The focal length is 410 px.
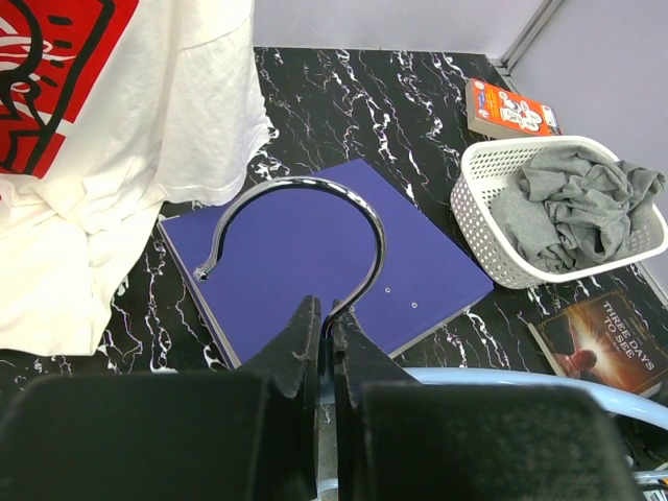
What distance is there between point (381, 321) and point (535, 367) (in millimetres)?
268

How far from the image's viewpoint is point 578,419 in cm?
3.2

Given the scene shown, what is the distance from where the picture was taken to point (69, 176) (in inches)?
16.54

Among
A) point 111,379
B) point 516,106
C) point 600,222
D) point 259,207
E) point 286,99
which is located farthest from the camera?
point 516,106

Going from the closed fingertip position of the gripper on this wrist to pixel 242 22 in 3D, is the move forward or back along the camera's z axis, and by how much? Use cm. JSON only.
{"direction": "forward", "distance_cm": 16.4}

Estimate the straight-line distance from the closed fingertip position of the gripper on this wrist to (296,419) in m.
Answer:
0.103

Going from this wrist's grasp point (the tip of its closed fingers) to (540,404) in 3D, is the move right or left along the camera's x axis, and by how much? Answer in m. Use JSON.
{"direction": "right", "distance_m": 0.019}

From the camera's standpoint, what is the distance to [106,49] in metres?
0.296

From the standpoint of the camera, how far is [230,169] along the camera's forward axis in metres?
0.425

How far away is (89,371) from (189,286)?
0.420ft

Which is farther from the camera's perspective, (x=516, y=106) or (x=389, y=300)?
(x=516, y=106)

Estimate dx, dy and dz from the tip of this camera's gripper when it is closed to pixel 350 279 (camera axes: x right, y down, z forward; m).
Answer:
(0.019, 0.010, 0.325)

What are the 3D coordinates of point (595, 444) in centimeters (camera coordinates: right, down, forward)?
(2.0, 1.5, 3.2)

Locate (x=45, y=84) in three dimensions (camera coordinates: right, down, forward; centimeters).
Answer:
(-22.6, -13.3, 31.3)

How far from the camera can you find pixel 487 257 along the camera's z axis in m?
0.582

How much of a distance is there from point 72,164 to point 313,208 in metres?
0.274

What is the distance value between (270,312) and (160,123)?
21.9 centimetres

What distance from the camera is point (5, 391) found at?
380 millimetres

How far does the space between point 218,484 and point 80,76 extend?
0.373 m

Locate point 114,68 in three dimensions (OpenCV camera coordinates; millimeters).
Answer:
(-172, -145, 313)

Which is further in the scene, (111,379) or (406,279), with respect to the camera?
(406,279)

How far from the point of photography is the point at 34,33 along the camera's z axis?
280 mm

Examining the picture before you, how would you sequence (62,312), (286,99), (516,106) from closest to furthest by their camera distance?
1. (62,312)
2. (286,99)
3. (516,106)

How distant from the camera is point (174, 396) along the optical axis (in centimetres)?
3.3

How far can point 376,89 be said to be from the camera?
0.758 m

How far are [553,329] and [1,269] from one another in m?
0.698
